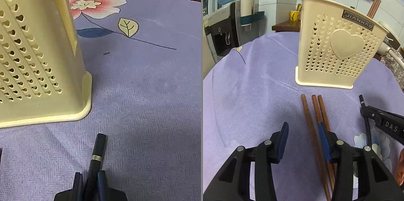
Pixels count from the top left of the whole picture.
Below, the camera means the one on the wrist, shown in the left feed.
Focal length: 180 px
In this image, the depth of pixel column 98, row 182 is roughly 10 cm.
The camera sees pixel column 190, row 113 at a depth of 14 cm.
Looking through the camera, the black chopstick at column 96, row 163 is about 13 cm away.
